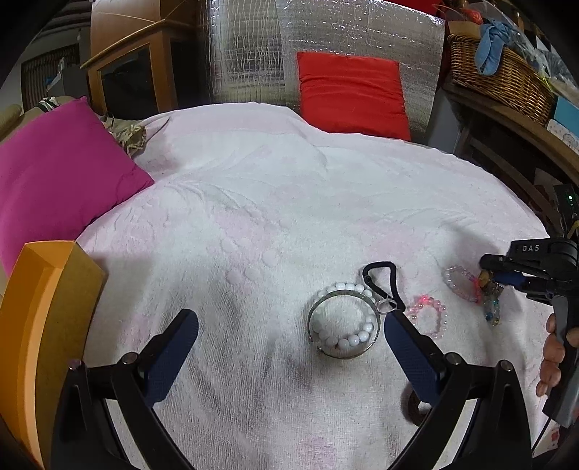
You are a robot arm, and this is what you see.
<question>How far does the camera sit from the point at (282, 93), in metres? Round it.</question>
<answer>The depth is 0.77 metres.</answer>
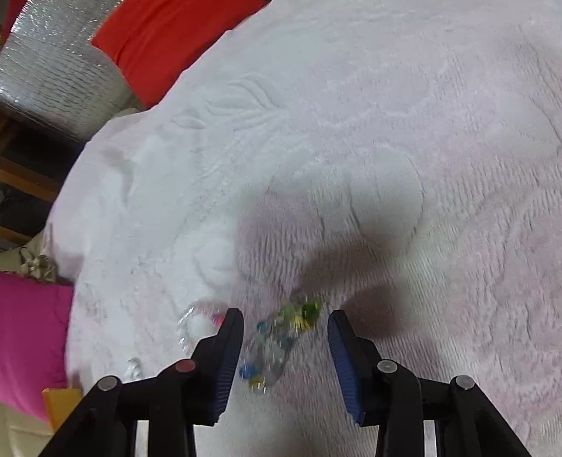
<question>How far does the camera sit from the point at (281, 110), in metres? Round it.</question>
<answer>The depth is 0.20 metres.</answer>
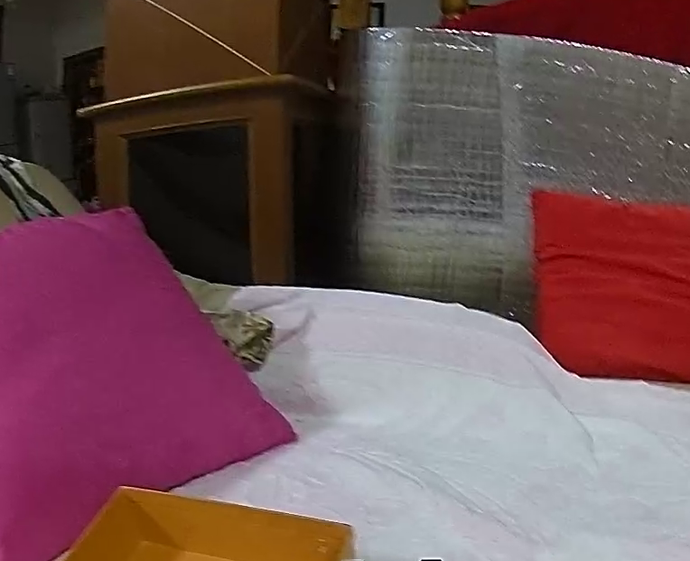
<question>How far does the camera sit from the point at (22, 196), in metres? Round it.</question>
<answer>The depth is 0.85 metres.</answer>
